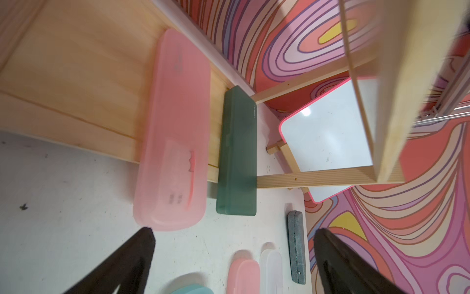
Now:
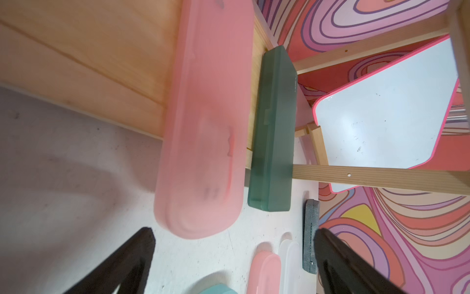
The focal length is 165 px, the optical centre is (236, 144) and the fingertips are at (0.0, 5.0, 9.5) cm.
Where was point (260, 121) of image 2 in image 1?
[223, 144]
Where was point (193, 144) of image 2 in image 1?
[160, 164]
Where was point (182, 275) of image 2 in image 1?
[160, 272]
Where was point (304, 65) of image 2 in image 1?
[261, 96]
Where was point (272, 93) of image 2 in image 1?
[231, 121]
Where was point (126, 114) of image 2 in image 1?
[114, 148]
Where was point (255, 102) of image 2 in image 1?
[220, 129]
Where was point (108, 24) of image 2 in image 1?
[103, 96]
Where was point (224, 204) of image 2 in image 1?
[188, 207]
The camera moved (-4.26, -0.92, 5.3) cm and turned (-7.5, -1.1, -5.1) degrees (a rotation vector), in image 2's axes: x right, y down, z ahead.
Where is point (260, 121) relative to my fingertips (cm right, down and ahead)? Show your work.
In image 1: (223, 144)
Lens distortion: small
Without the rotation = (223, 144) rotated by (7.5, 1.1, 5.1) degrees = (227, 121)
Parallax in x = 227 − 260 = -33 px
Pixels from centre = 227 − 236 = -9 px
Depth = (focal length × move right − pixels from centre × move ahead) / parallax = (165 × (-4.26) − (-9) × 5.3) / (-33) = (-702.9 − (-47.7)) / (-33) = -655.2 / (-33) = 19.9 cm
Right of the camera ≈ 2.9 cm
Down from the camera ≈ -2.6 cm
Offset = (right, down, depth) − fingertips = (2.9, -2.6, 19.9) − (0.0, 5.0, 9.5) = (2.9, -7.6, 10.4) cm
Between the fingers? no
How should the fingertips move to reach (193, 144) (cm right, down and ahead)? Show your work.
In image 1: (160, 164)
Lens distortion: small
Without the rotation = (160, 164) rotated by (7.5, 1.1, 5.1) degrees = (164, 136)
Parallax in x = 164 − 193 = -29 px
Pixels from centre = 164 − 236 = -72 px
Depth = (focal length × move right − pixels from centre × move ahead) / parallax = (165 × (-4.26) − (-72) × 5.3) / (-29) = (-702.9 − (-381.6)) / (-29) = -321.3 / (-29) = 11.1 cm
Right of the camera = (x − centre x) × depth / focal length = (193 − 236) × 11.1 / 165 = -2.9 cm
Down from the camera = (y − centre y) × depth / focal length = (144 − 144) × 11.1 / 165 = 0.0 cm
Offset = (right, down, depth) − fingertips = (-2.9, 0.0, 11.1) − (0.0, 5.0, 9.5) = (-2.9, -5.0, 1.6) cm
Between the fingers? no
